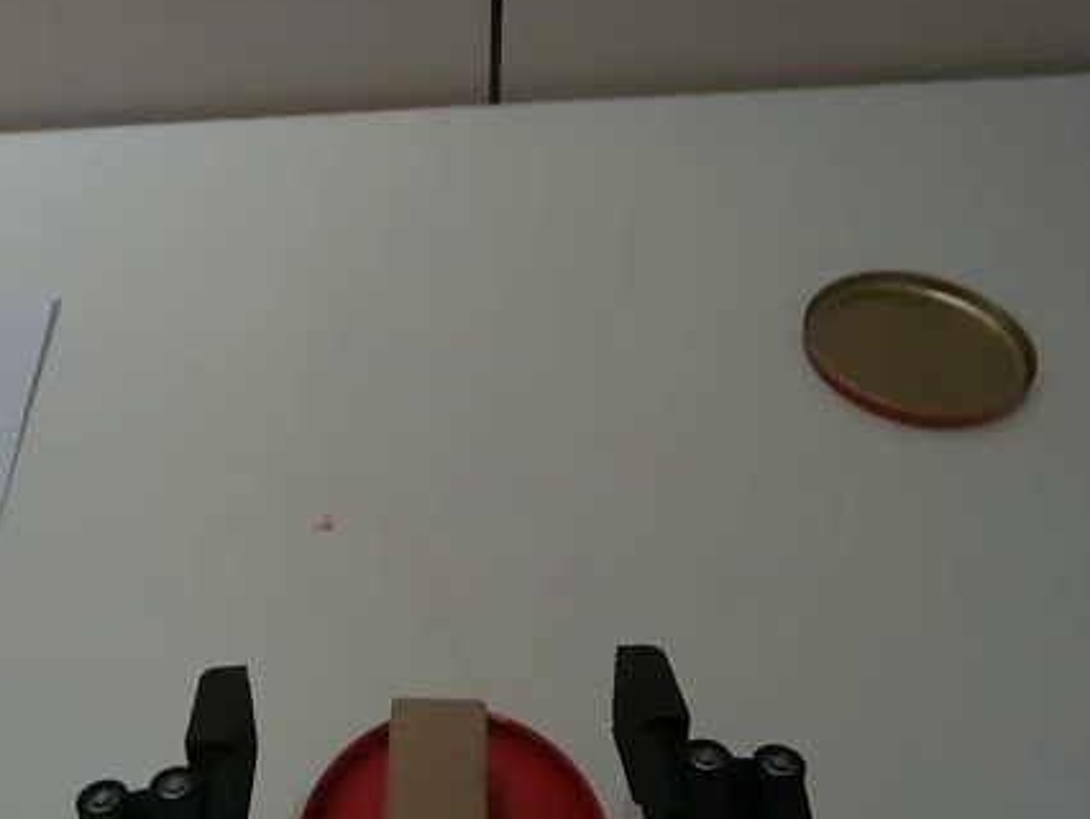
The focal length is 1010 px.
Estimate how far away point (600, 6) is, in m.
0.372
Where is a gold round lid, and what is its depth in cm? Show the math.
Position in the image: (919, 349)
Opposite edges: (805, 321), (1036, 379)
Apparent span = √((1036 − 805)² + (379 − 321)²) = 238 px
Real span ≈ 6.7 cm
Depth = focal length × real span ÷ apparent span = 1010 × 6.7 ÷ 238 = 28.4 cm
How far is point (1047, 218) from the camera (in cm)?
34.4
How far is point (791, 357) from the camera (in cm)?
30.7
